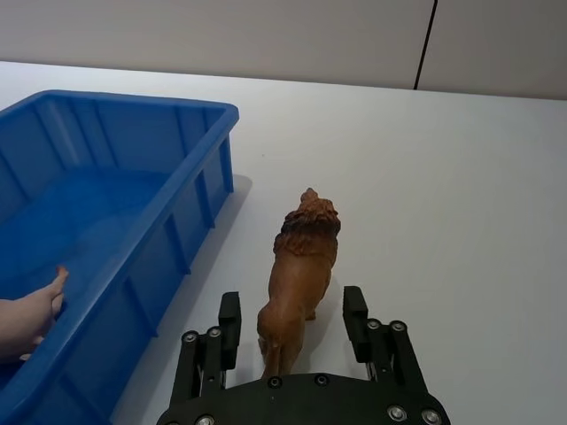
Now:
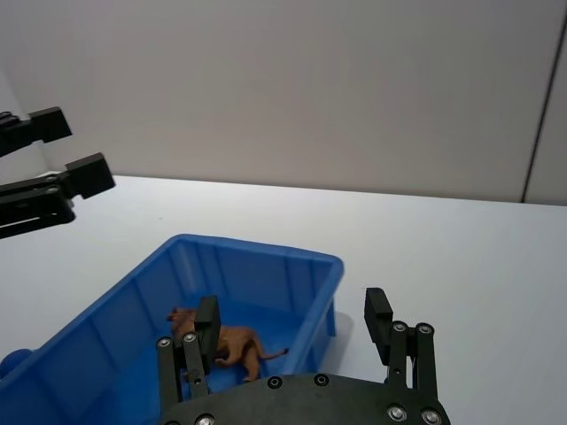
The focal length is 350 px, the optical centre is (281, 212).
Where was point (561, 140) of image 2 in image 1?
[449, 22]
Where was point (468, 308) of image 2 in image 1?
[360, 166]
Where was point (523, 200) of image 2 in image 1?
[415, 87]
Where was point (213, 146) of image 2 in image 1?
[97, 24]
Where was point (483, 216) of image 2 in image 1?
[380, 99]
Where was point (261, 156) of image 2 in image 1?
[156, 38]
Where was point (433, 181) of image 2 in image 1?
[336, 68]
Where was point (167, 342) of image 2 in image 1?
on the gripper
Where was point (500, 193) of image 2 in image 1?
[396, 80]
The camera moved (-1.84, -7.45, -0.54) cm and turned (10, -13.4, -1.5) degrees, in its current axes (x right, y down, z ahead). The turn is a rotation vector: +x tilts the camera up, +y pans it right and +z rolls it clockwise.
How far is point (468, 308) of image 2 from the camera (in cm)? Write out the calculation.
In image 1: (360, 166)
Lens distortion: small
Without the rotation = (360, 166) rotated by (-10, 13.4, 1.5) degrees = (452, 230)
Disparity in y = 230 − 308 = -78 px
Pixels from centre = 230 − 212 = 18 px
Depth = (focal length × move down − pixels from centre × move ahead) / disparity = (350 × (-7.45) − 18 × (-0.54)) / (-78) = (-2607.5 − (-9.72)) / (-78) = -2597.78 / (-78) = 33.3 cm
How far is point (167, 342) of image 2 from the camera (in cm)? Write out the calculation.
In image 1: it moves with the camera, so can't triangulate
Depth ≈ 13.9 cm
